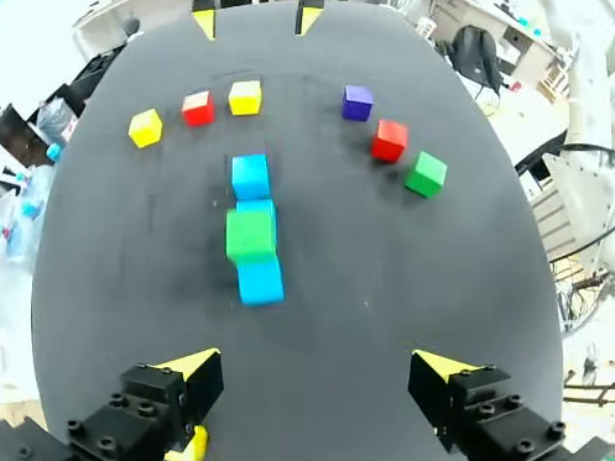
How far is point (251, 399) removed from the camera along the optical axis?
0.567ft

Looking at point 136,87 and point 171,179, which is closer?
point 171,179

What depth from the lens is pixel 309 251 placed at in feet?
0.73

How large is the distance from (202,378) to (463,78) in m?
1.92

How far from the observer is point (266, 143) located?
0.27 m

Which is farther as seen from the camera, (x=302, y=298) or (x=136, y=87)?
(x=136, y=87)

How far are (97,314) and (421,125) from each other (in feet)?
1.41

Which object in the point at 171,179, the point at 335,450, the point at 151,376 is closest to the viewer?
the point at 151,376

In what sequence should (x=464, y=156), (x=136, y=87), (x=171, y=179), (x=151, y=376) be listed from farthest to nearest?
1. (x=136, y=87)
2. (x=464, y=156)
3. (x=171, y=179)
4. (x=151, y=376)

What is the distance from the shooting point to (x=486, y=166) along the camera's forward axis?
0.909ft

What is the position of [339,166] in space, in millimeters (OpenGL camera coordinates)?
(32, 66, -258)

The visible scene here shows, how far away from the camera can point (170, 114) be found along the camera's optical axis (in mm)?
289

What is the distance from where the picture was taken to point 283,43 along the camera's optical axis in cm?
36.0

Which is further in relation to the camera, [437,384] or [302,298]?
[302,298]

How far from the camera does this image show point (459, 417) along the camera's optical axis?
0.05 meters

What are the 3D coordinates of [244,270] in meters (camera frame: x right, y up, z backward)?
(-0.046, -0.028, -0.184)

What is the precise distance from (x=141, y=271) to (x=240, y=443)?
17.9cm

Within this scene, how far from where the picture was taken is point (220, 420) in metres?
0.16

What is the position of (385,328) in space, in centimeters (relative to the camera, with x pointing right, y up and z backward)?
(6.5, -8.1, -19.9)

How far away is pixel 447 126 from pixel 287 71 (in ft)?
0.76

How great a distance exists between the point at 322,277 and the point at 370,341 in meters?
0.07

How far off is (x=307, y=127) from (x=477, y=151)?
225 mm

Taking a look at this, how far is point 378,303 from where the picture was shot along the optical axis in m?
0.21
